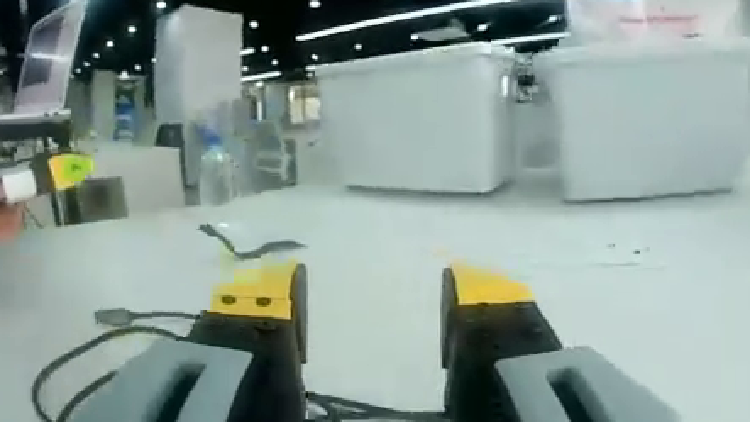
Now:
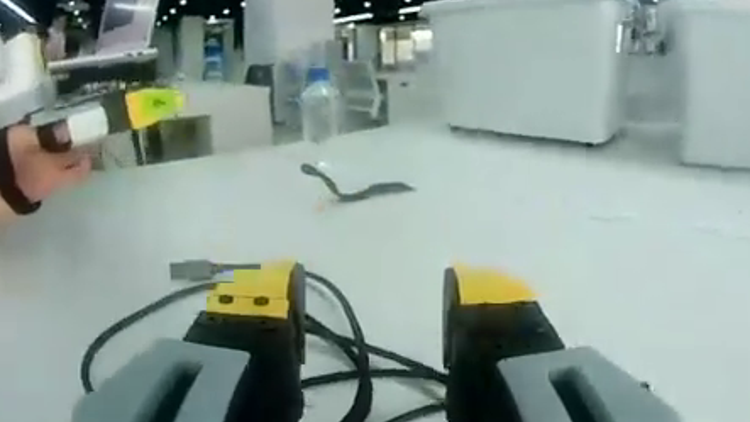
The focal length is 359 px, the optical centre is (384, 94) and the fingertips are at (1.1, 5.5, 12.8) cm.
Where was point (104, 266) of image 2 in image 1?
[35, 315]
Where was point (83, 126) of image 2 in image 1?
[16, 185]
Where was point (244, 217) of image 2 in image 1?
[155, 272]
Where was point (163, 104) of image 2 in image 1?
[79, 169]
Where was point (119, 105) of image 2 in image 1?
[44, 169]
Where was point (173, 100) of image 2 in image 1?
[88, 166]
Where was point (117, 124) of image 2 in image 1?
[43, 185]
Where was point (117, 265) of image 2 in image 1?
[47, 313]
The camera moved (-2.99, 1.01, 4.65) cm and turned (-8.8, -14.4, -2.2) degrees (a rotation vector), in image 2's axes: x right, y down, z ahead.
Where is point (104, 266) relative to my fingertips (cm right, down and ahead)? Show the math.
Match in image 1: (35, 315)
Lens distortion: too large to triangulate
Depth by eye ≈ 18.9 cm
Right of the camera ≈ -21.7 cm
Down from the camera ≈ 13.4 cm
From the fingertips = (right, down, depth) - fingertips = (-21.7, 13.4, 18.9) - (1.1, 5.5, 12.8) = (-22.8, 7.9, 6.1) cm
Between the fingers? no
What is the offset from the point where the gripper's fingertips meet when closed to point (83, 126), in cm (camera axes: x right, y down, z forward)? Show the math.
Match in image 1: (16, 185)
Lens distortion: too large to triangulate
Depth by eye ≈ 18.8 cm
Right of the camera ≈ -21.5 cm
Down from the camera ≈ 2.3 cm
From the fingertips = (right, down, depth) - fingertips = (-21.5, 2.3, 18.8) - (1.1, 5.5, 12.8) = (-22.6, -3.2, 6.0) cm
Between the fingers? no
